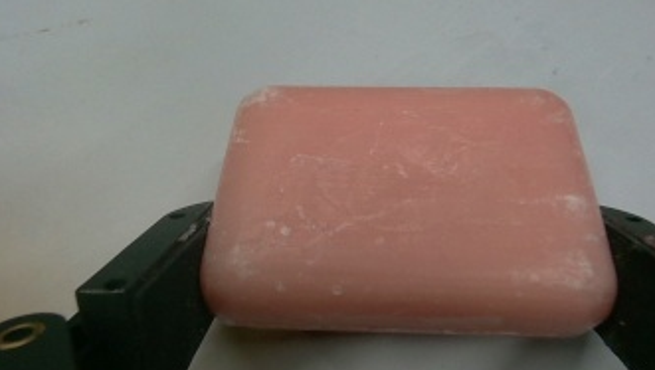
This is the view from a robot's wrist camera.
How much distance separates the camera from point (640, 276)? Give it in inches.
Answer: Around 2.7 inches
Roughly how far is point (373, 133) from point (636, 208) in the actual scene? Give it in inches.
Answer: Around 2.9 inches
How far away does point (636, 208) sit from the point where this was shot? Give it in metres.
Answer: Around 0.104 metres
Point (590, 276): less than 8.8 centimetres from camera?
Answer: Yes
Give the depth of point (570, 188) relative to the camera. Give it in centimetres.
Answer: Around 7.6 centimetres
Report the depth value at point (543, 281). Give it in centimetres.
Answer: Around 6.8 centimetres
